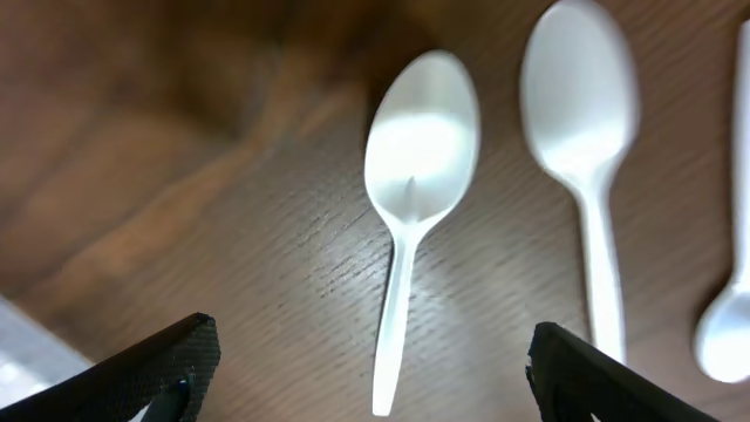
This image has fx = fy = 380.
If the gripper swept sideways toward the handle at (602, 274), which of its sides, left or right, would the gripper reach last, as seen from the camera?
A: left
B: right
B

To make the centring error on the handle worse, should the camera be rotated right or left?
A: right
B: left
B

